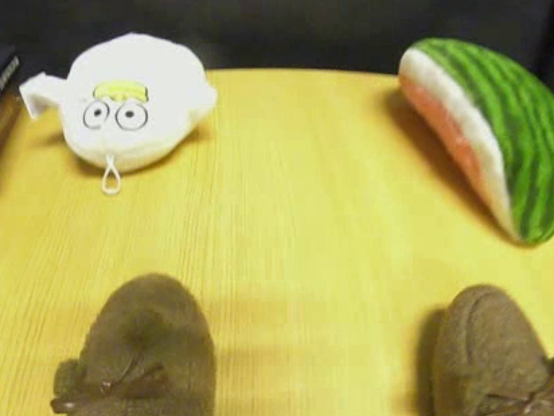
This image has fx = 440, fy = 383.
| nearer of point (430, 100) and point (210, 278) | Point (210, 278) |
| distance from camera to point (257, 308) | 307 millimeters |
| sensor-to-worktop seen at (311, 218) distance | 384 millimeters |
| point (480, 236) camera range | 371 millimeters |
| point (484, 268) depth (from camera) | 340 millimeters |
